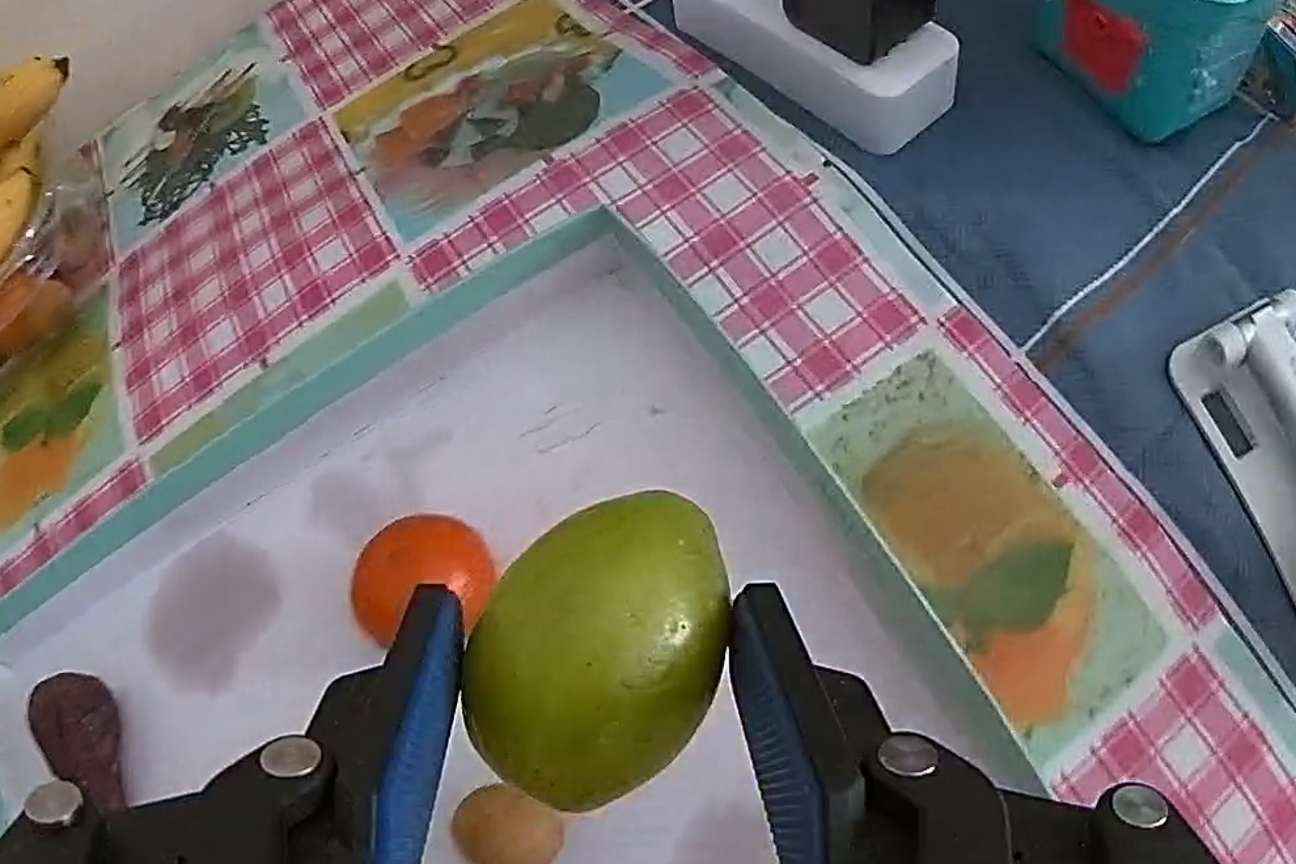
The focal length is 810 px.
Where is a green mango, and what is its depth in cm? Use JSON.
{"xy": [594, 648], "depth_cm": 10.3}
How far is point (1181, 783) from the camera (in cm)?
15.1
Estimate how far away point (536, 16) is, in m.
0.34
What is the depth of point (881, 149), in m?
0.26
